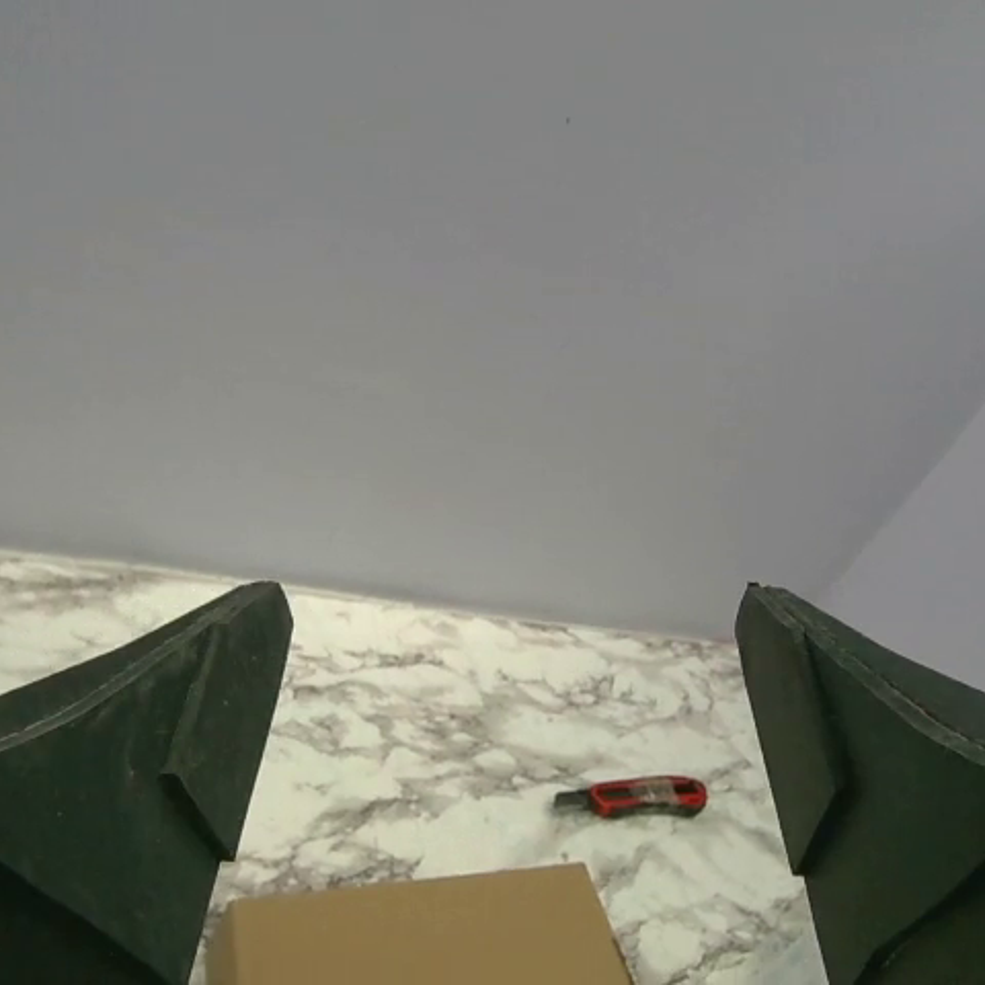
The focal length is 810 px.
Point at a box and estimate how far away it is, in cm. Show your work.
Location: (526, 924)
Edge pixels: (220, 924), (608, 924)
Apparent size = 608 - 220 = 388 px
Physical size: about 26.3 cm
Distance from the camera = focal length * physical size / apparent size = 810 * 26.3 / 388 = 54.9 cm
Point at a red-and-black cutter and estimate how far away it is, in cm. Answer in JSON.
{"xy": [649, 795], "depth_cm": 76.8}
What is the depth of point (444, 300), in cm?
65.7
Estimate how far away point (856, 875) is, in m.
0.10
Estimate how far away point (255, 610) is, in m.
0.13
